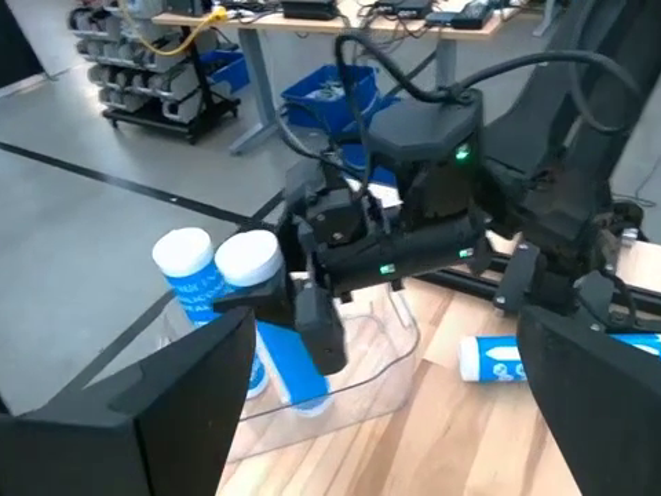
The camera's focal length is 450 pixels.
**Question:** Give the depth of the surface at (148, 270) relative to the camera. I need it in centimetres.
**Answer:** 205.4

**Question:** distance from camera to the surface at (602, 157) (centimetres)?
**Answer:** 40.3

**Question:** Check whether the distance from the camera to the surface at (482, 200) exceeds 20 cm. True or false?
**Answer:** True.

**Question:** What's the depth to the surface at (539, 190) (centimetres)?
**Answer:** 32.8

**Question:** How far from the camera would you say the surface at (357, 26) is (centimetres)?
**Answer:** 172.5

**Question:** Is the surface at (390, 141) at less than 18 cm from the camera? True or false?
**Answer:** False.

